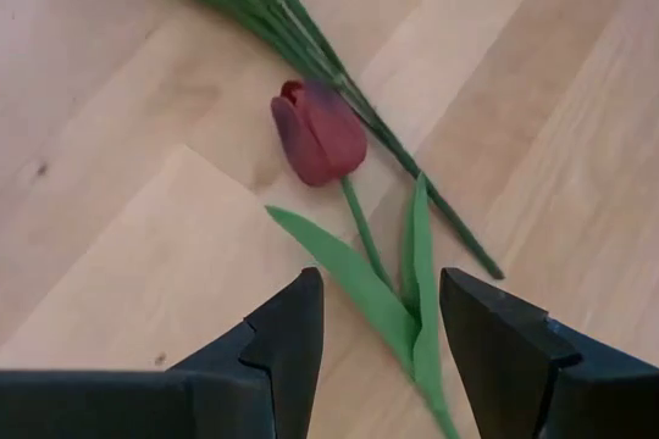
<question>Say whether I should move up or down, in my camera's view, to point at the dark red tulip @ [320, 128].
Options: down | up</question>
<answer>up</answer>
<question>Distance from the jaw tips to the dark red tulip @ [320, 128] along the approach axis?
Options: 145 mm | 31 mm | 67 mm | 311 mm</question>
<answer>67 mm</answer>
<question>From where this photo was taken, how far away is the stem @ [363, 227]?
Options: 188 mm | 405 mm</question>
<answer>188 mm</answer>
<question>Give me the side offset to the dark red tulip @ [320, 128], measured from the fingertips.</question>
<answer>20 mm left</answer>
